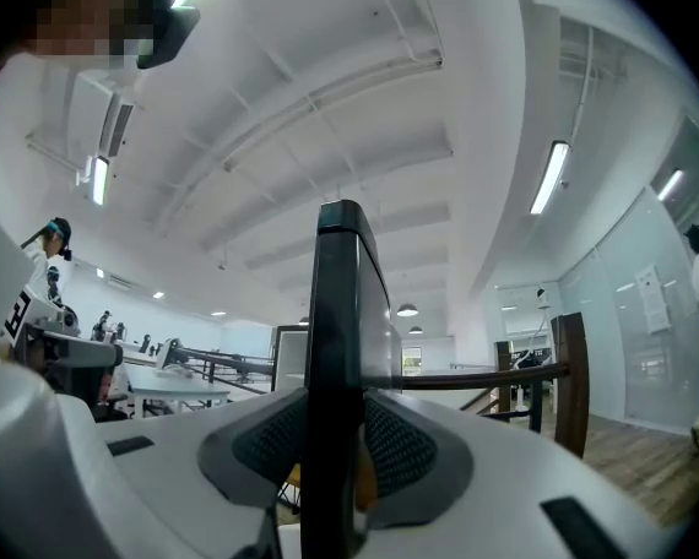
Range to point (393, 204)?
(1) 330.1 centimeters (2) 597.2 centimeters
(1)
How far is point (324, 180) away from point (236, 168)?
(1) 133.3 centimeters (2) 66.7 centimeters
(1)
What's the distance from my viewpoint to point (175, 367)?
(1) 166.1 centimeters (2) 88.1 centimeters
(1)
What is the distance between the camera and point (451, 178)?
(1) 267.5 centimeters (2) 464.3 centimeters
(1)
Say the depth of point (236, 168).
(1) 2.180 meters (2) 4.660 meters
(1)
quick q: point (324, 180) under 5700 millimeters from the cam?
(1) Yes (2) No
(1)
